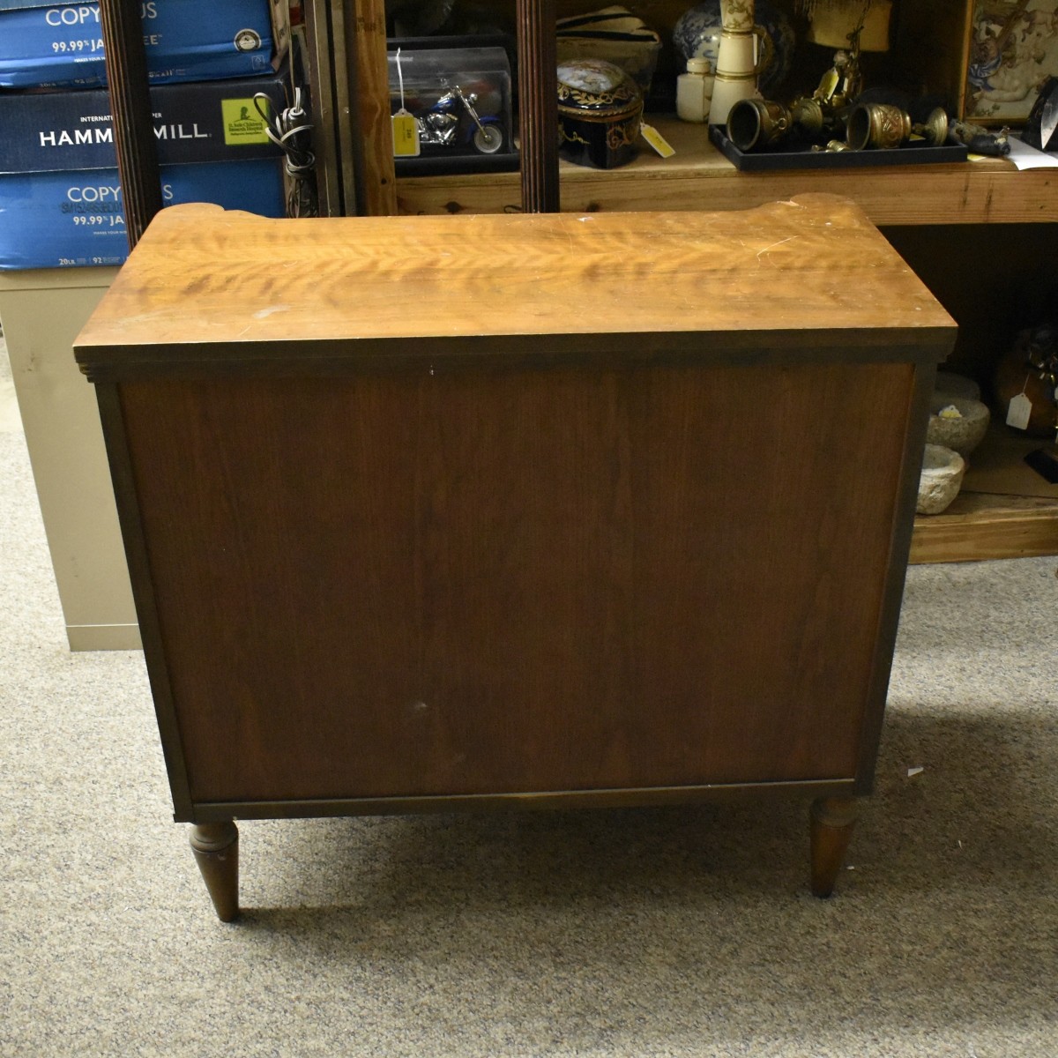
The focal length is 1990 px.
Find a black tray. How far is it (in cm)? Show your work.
Pixel: (831, 157)
Edge pixels: (718, 148), (964, 157)
Size in the image = sqrt((964 - 718)**2 + (157 - 148)**2) = 246 px
Actual size ~ 33.3 cm
Depth = focal length * actual size / size in the image = 1990 * 33.3 / 246 = 269.4 cm
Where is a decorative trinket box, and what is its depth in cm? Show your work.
Pixel: (598, 113)
Edge pixels: (591, 59), (605, 168)
Size in the image = sqrt((605 - 591)**2 + (168 - 59)**2) = 110 px
Actual size ~ 14.7 cm
Depth = focal length * actual size / size in the image = 1990 * 14.7 / 110 = 265.9 cm
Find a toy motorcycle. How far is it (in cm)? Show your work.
Pixel: (459, 123)
Edge pixels: (416, 117), (503, 137)
Size in the image = sqrt((503 - 416)**2 + (137 - 117)**2) = 89 px
Actual size ~ 12.1 cm
Depth = focal length * actual size / size in the image = 1990 * 12.1 / 89 = 270.6 cm
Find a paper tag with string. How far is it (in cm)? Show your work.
Pixel: (404, 122)
Edge pixels: (398, 48), (407, 157)
Size in the image = sqrt((407 - 398)**2 + (157 - 48)**2) = 109 px
Actual size ~ 14.6 cm
Depth = focal length * actual size / size in the image = 1990 * 14.6 / 109 = 266.6 cm
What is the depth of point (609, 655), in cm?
219.5
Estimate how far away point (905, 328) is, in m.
2.032
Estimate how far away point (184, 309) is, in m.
2.079
